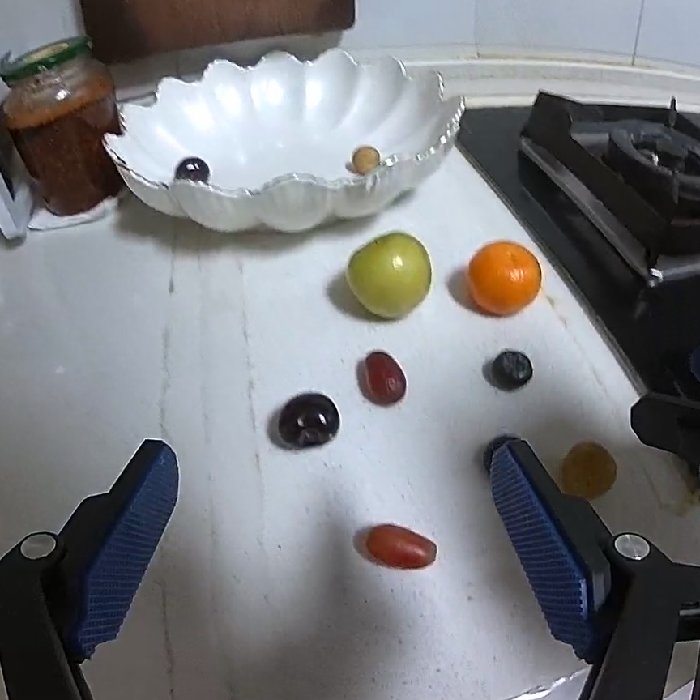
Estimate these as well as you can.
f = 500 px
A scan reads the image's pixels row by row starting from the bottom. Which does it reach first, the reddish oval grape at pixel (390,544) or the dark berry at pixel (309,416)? the reddish oval grape
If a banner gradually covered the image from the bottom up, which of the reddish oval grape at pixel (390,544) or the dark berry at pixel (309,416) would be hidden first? the reddish oval grape
